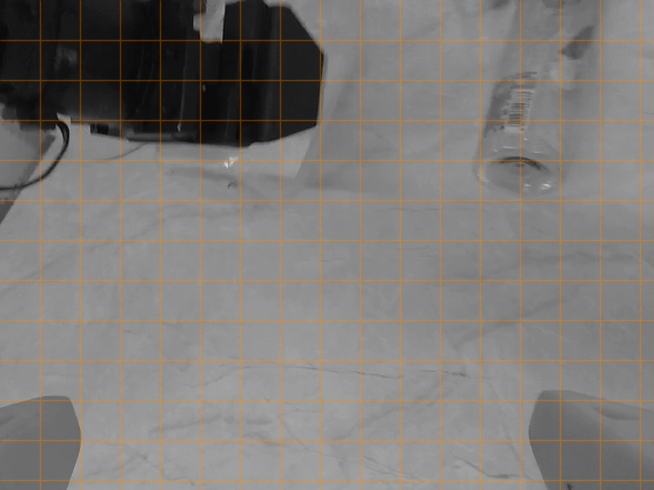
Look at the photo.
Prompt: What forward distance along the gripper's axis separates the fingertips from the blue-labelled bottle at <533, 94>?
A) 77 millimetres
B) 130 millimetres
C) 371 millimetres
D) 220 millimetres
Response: D

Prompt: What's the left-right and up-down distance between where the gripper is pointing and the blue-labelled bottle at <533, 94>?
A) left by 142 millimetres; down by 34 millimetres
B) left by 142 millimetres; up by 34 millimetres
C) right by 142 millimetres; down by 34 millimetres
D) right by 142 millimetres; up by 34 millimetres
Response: D

